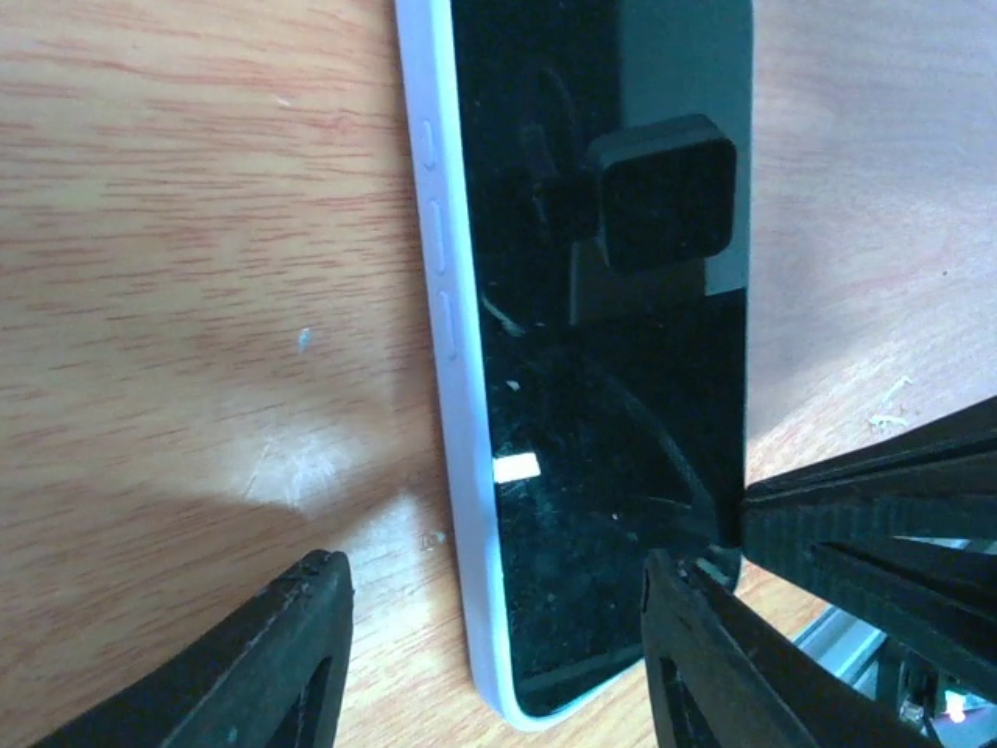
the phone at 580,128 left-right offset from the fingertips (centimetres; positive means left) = -1.4
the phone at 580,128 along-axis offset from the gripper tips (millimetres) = 41
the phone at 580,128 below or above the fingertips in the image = above
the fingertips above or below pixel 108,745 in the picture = above
